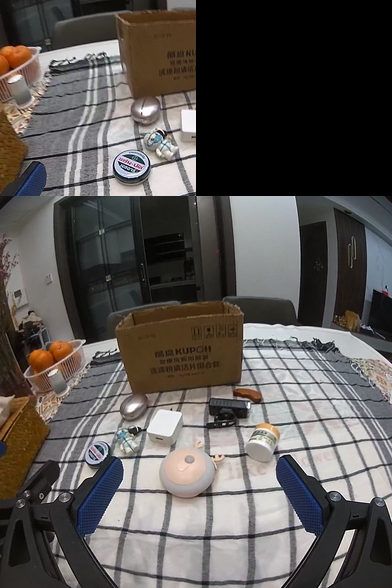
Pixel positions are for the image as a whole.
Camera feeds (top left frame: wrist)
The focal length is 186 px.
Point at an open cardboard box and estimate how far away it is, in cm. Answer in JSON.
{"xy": [177, 53], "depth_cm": 31.2}
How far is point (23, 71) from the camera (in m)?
0.43
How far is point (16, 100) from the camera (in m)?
0.38
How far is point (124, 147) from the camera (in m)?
0.28
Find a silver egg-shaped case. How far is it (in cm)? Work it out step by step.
Position in the image: (145, 110)
Edge pixels: (130, 111), (161, 111)
Size in the image = 161 - 130 = 31 px
True size ~ 5.2 cm
Depth = focal length * true size / size in the image = 186 * 5.2 / 31 = 31.2 cm
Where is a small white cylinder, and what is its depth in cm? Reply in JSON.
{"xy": [19, 89], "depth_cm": 36.8}
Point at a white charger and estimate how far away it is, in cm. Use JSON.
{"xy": [194, 125], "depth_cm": 26.5}
